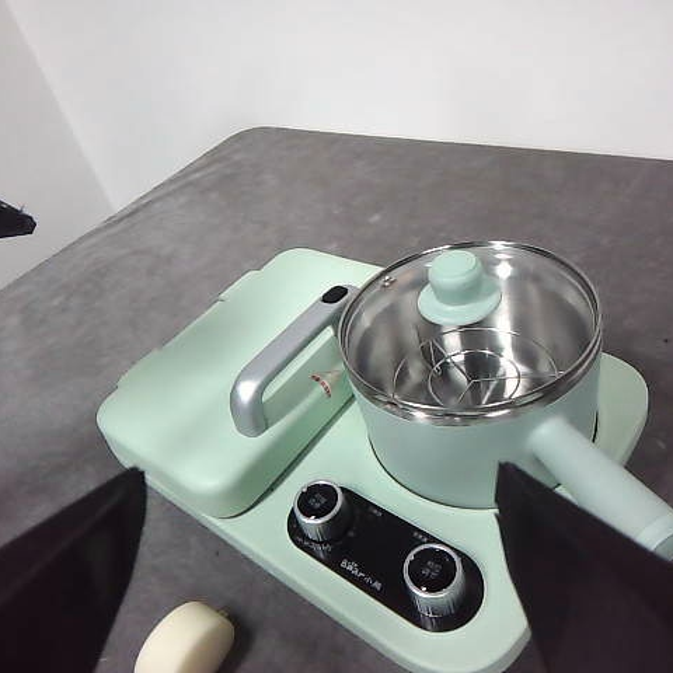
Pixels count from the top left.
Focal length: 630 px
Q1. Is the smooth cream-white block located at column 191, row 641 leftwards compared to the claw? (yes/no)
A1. yes

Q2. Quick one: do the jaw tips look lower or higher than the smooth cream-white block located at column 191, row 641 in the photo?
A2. higher

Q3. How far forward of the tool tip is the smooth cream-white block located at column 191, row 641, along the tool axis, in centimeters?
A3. 19.0

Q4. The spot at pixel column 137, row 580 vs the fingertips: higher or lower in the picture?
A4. lower

